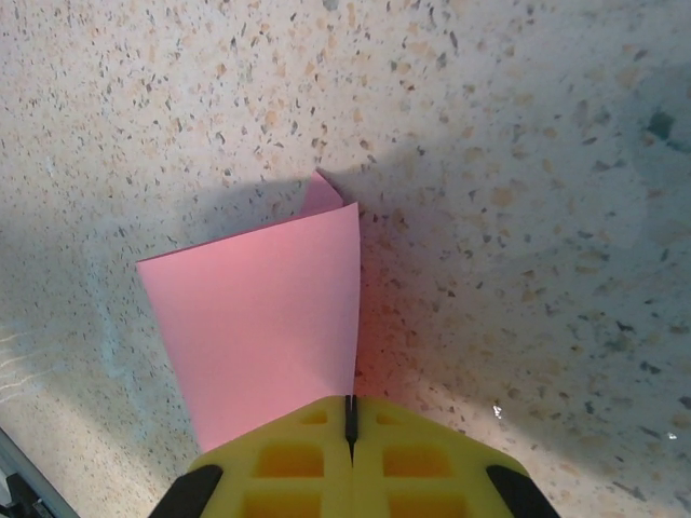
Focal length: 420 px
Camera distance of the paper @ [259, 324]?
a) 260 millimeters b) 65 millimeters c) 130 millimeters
c
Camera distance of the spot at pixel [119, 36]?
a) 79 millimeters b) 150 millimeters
b
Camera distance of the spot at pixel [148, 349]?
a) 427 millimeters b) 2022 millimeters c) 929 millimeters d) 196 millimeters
d
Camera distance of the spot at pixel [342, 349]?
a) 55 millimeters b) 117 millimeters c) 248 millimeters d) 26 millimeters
b
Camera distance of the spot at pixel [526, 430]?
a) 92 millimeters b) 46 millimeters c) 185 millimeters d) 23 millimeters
a
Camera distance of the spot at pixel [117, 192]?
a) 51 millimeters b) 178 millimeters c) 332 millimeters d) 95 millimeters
b
